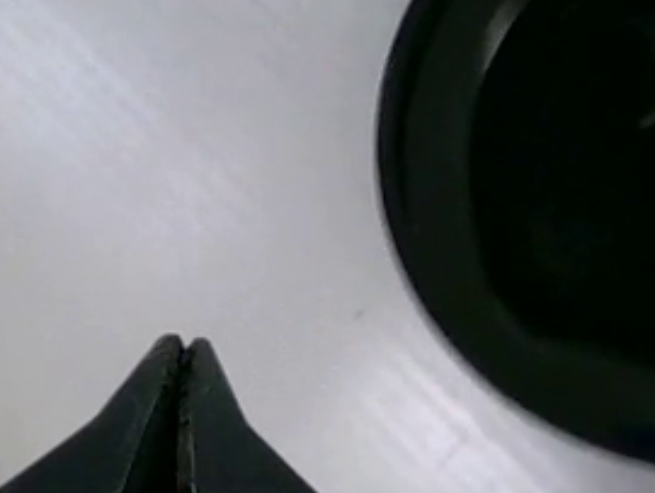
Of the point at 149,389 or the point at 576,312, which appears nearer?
the point at 149,389

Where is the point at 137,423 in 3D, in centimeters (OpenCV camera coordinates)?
(-2.1, 1.9, 10.3)

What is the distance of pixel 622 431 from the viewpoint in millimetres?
236

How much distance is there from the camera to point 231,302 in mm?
272

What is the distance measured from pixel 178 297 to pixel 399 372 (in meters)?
0.07

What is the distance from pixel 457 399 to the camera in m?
0.26

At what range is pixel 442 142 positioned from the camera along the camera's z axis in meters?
0.23

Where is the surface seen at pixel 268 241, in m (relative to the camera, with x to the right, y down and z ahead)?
(-0.017, -0.001, 0.264)

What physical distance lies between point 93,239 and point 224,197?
0.04 m

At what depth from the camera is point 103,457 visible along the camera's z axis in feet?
0.31

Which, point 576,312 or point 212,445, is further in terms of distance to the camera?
point 576,312

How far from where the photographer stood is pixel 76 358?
29.1cm

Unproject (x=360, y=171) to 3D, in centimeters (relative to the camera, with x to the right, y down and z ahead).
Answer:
(0.8, -2.0, 25.2)

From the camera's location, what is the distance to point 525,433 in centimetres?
26.0

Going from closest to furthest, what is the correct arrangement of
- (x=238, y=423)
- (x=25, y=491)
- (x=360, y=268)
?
(x=25, y=491)
(x=238, y=423)
(x=360, y=268)

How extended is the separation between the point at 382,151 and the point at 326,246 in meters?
0.04

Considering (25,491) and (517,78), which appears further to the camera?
(517,78)

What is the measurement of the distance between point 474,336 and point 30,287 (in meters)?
0.14

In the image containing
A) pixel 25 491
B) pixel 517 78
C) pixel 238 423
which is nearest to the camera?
pixel 25 491

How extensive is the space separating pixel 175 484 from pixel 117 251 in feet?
0.63

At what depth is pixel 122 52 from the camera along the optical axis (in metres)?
0.26

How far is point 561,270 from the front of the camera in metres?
0.23

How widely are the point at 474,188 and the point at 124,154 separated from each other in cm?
10.0
